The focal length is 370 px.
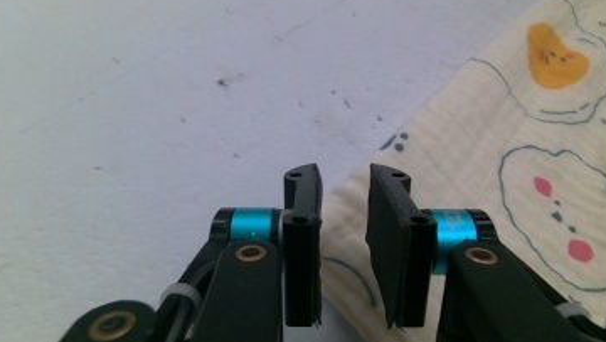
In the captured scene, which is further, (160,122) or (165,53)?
(165,53)

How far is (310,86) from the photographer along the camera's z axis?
0.173m

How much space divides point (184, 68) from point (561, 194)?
17.4 centimetres

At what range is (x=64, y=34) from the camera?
19.6 centimetres

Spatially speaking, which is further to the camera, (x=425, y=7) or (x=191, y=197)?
(x=425, y=7)

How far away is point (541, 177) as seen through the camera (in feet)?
0.470

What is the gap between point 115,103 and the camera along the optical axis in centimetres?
16.7

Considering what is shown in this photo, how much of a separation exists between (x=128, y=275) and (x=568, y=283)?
0.147 meters

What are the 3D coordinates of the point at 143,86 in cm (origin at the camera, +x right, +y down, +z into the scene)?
(-7.5, -4.0, 17.3)

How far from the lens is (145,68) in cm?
18.1

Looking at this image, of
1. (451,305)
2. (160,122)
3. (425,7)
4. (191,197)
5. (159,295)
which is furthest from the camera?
(425,7)

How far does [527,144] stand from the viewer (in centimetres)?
15.3

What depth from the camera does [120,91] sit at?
172 millimetres

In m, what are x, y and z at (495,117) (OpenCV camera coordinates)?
(0.084, -0.023, 0.158)

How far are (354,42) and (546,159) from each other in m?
0.105

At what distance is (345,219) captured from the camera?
0.111m

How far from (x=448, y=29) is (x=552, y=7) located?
62 millimetres

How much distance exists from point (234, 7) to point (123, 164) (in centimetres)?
11.4

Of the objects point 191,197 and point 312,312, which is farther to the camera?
point 191,197

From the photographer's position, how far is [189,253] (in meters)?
0.126

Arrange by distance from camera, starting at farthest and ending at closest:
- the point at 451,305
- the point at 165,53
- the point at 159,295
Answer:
the point at 165,53 > the point at 159,295 > the point at 451,305

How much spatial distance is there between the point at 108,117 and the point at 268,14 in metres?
0.102

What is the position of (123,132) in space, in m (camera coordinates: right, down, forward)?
(-0.077, -0.017, 0.158)
